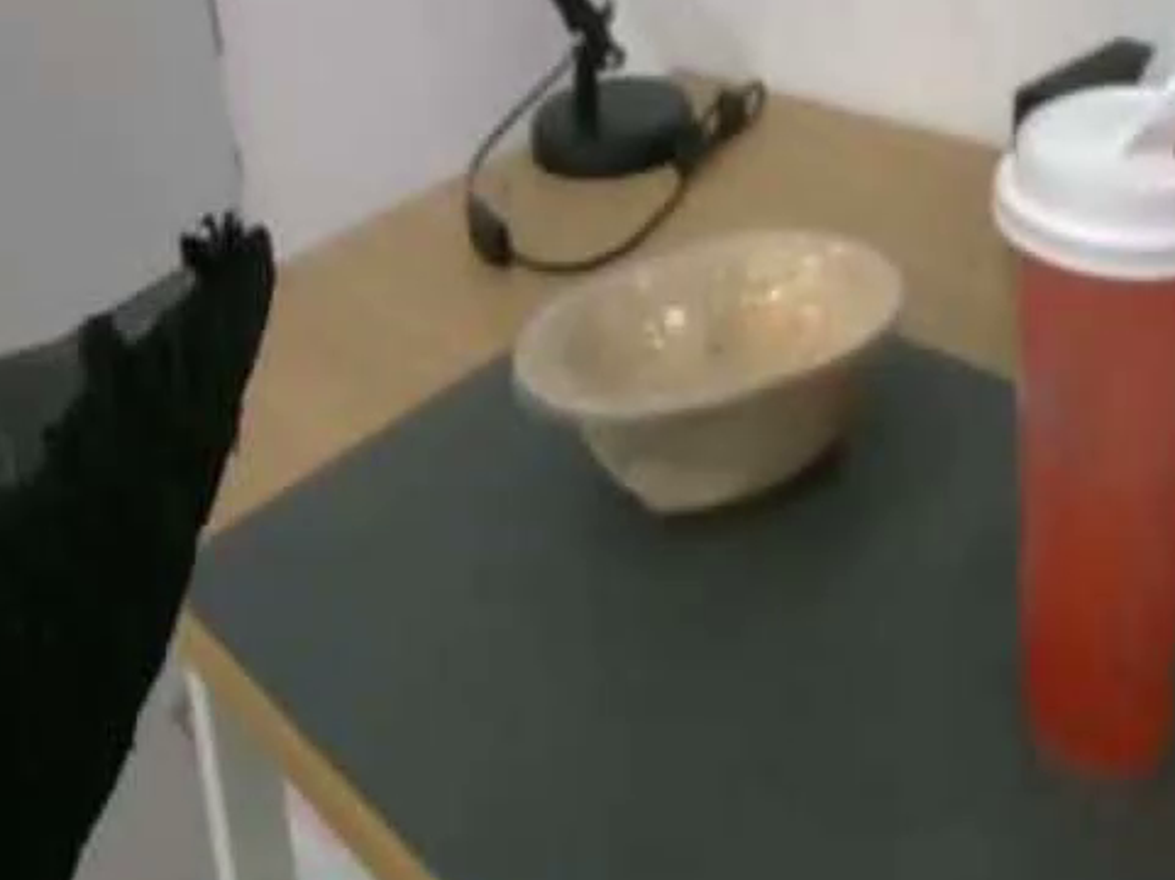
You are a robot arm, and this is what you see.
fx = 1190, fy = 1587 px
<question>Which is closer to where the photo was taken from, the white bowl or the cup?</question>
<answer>The cup is nearer.</answer>
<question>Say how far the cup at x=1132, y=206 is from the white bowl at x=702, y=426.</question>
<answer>Looks like 243 millimetres.</answer>
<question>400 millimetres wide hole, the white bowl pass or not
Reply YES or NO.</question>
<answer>YES</answer>
